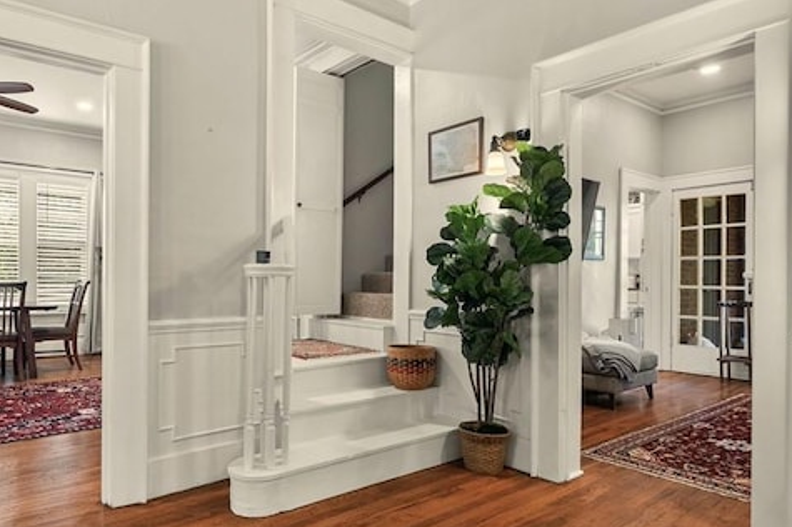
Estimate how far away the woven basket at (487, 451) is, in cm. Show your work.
Opposite edges: (483, 422), (483, 474)
Actual size ≈ 28.8 cm
Size in the image = 474 - 422 = 52 px
Focal length ≈ 570 px
Depth = focal length * actual size / size in the image = 570 * 28.8 / 52 = 315.7 cm
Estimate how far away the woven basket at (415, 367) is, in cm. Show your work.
Opposite edges: (385, 367), (438, 367)
Actual size ≈ 32.9 cm
Size in the image = 438 - 385 = 53 px
Depth = focal length * actual size / size in the image = 570 * 32.9 / 53 = 353.8 cm
